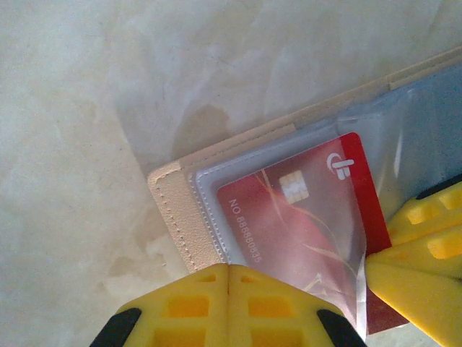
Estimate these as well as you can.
Question: Is the tan card holder at 174,217 at a distance of more than 0.5 inches from the gripper's fingertips, in a straight line? Answer yes or no.
Answer: Yes

Question: To put the tan card holder at 174,217 where the red credit card is, should it go right or left in the photo?
Answer: Right

